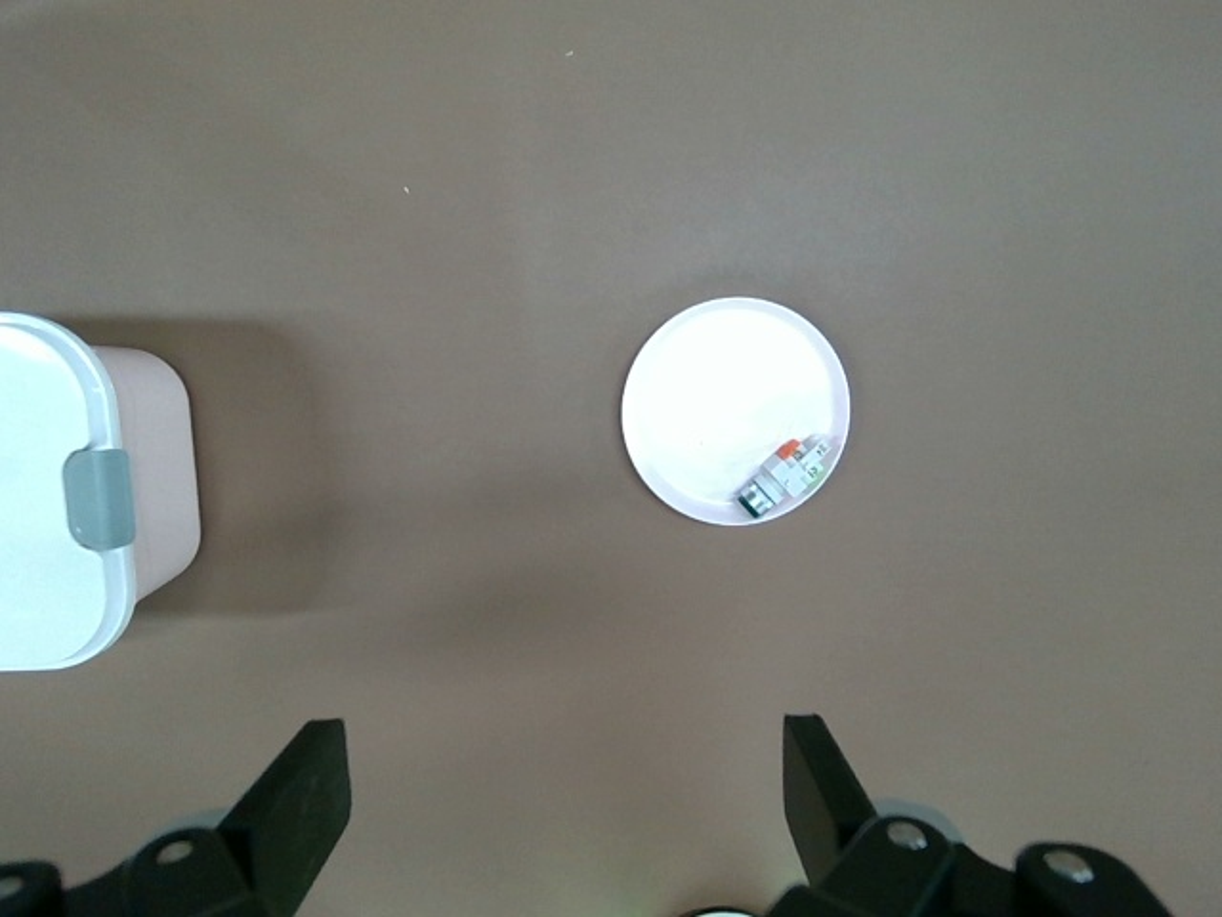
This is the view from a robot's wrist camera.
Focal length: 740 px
Question: The white plate — depth?
Answer: 23.8 inches.

Question: The white plate: how wide?
Answer: 7.2 inches.

